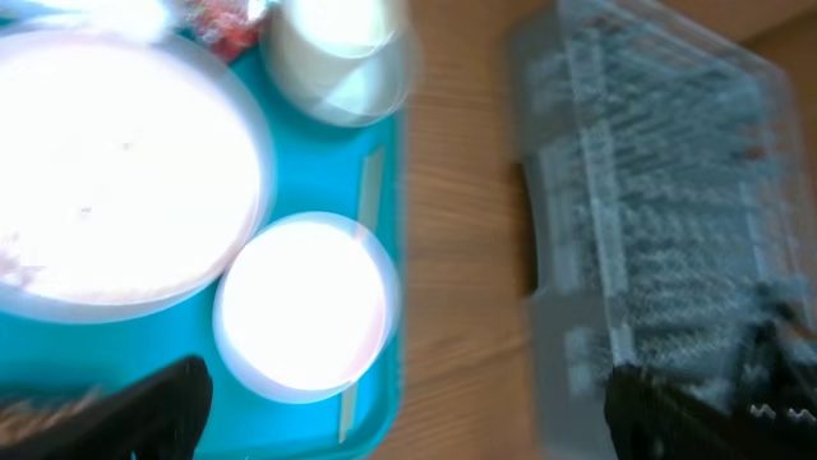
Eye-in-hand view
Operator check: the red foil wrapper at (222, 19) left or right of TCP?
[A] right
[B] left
B

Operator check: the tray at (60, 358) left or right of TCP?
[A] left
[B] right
A

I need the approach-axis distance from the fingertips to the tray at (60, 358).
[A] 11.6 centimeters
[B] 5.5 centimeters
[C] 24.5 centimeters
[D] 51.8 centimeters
A

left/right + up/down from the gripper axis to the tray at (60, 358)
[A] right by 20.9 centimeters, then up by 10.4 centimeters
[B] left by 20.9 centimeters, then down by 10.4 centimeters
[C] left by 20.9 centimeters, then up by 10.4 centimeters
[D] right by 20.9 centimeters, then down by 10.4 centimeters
B

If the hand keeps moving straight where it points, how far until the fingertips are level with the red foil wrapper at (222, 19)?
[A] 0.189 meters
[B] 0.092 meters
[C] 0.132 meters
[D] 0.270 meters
D

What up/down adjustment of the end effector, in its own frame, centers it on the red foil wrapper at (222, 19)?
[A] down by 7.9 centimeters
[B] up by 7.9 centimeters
B

